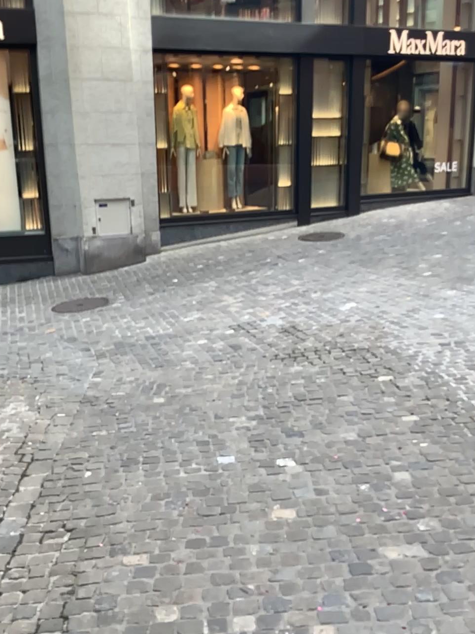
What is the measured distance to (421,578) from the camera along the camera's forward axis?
2.81 meters

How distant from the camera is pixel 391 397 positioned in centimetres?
485

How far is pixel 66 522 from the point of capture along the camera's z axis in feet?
11.4

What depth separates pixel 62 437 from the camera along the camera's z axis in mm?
4549

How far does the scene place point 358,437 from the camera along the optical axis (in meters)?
4.25

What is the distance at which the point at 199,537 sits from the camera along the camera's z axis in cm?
325

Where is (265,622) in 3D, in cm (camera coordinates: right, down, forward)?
(10, 103, 259)

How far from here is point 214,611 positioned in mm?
2681

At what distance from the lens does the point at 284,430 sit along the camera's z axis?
4.46 metres

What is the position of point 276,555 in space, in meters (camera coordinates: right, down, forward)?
(0.16, 0.94, 3.05)

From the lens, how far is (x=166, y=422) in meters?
4.70
